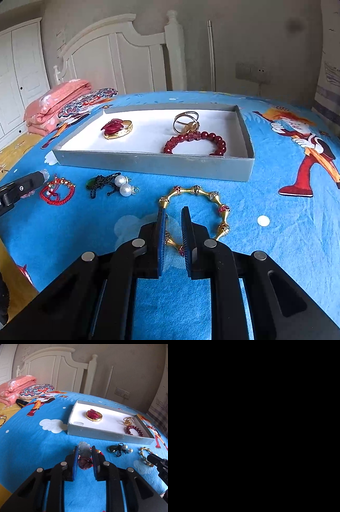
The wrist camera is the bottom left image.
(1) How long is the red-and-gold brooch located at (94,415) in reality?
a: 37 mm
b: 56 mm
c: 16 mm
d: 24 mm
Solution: b
